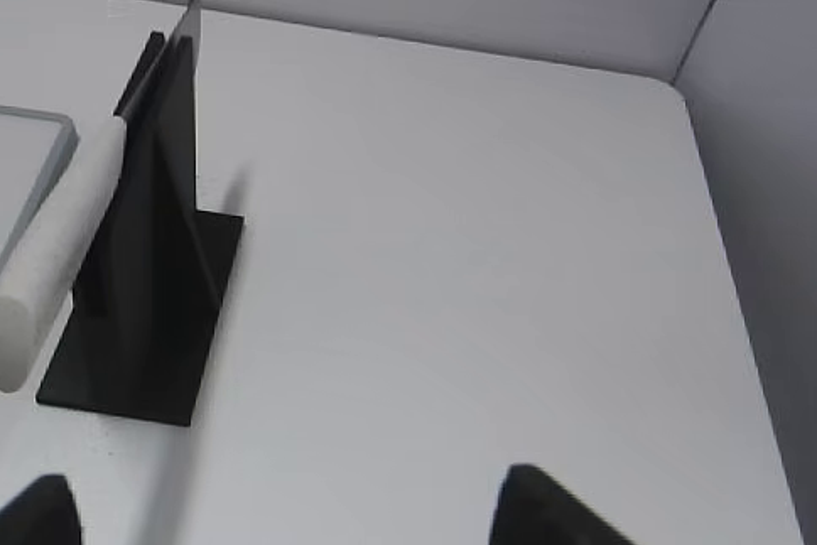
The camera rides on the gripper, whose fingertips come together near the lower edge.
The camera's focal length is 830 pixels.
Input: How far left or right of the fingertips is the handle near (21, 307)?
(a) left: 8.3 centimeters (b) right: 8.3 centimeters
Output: a
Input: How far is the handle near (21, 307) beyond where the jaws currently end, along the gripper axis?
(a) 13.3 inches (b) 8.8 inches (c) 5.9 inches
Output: c
